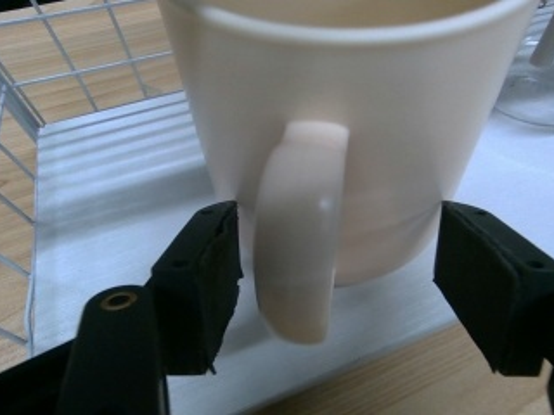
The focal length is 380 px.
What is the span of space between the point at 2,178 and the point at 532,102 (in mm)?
249

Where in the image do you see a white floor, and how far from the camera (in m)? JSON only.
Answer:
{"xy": [108, 173], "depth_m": 0.167}

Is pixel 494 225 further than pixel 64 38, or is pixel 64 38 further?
pixel 64 38

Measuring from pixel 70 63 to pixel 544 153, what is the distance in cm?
21.5

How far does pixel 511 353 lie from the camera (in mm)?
67

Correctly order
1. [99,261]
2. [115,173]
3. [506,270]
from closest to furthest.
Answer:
[506,270] → [99,261] → [115,173]

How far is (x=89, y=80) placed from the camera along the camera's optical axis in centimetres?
23.0

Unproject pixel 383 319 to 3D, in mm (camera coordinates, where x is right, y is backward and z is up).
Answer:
(35, -121, -37)

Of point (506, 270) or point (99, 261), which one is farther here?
point (99, 261)

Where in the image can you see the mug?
(350, 104)

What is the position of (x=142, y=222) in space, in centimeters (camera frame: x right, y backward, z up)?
(-5.2, -15.1, -0.6)

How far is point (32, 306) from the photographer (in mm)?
137

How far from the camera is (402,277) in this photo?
0.129m

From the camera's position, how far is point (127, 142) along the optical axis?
0.176 meters

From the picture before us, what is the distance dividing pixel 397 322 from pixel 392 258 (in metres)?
0.021

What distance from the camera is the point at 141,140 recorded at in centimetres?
17.7

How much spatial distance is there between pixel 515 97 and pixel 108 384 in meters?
0.187

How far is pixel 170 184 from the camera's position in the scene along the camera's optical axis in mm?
161

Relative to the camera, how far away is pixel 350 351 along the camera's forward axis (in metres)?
0.117
